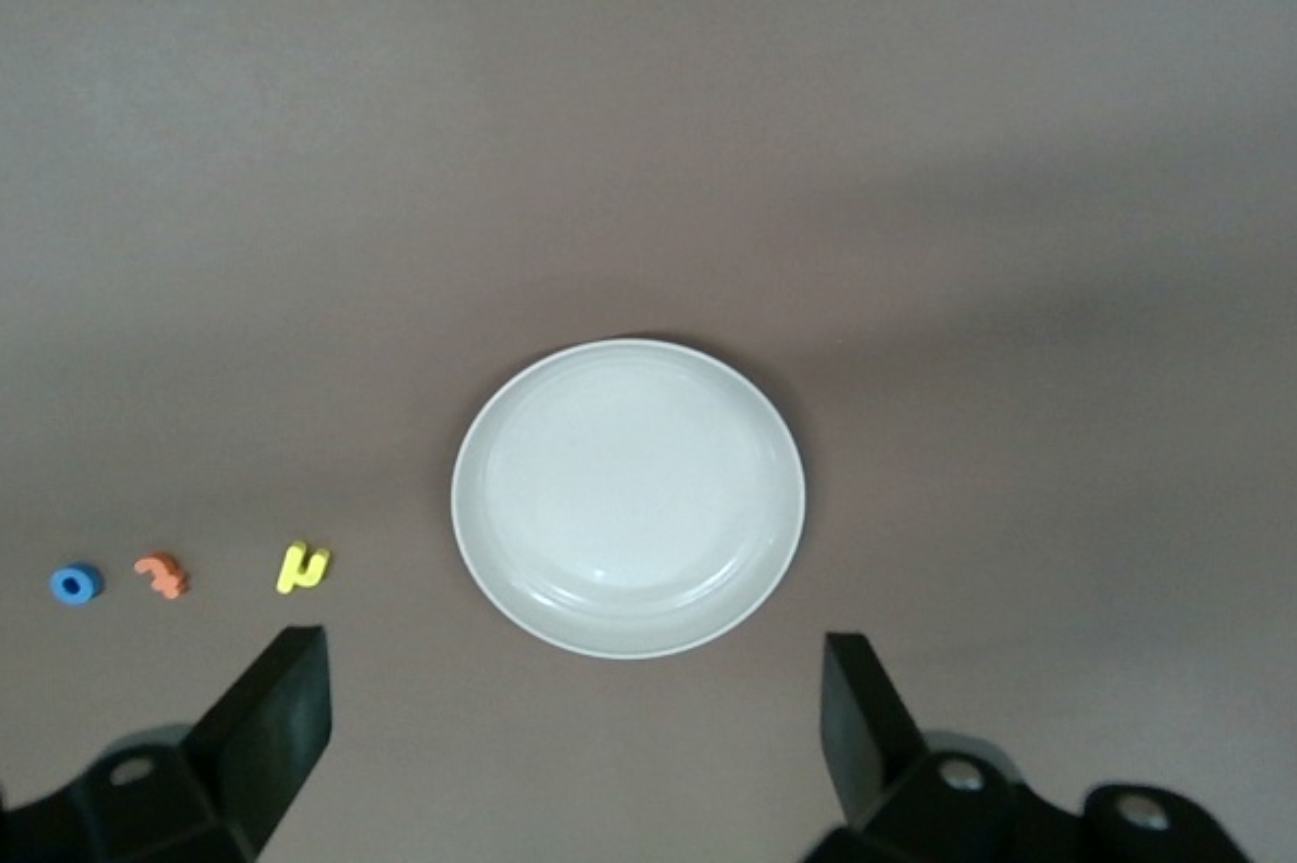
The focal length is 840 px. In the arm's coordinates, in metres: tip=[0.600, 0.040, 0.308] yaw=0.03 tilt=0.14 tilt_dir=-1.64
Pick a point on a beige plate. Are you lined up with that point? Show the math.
Beige plate: pixel (627, 499)
Going straight down, the gripper lands at: (620, 311)
Error right in the picture ≈ 0.003 m
Error up in the picture ≈ -0.113 m
Picture right, in the arm's axes = (cos(yaw), sin(yaw)) = (cos(0.03), sin(0.03)) = (1.000, 0.030)
Picture up, in the arm's axes = (-sin(yaw), cos(yaw)) = (-0.030, 1.000)
Move = error right · picture right + error up · picture up = 0.003 · (1.000, 0.030) + (-0.113) · (-0.030, 1.000) = (0.006, -0.113) m
New position = tip + move = (0.600, 0.040) + (0.006, -0.113) = (0.606, -0.073) m
Distance to move = √(0.006² + (-0.113)²) = 0.113 m
Lined up (within 0.02 m)? 0.113 ≥ 0.02, so no
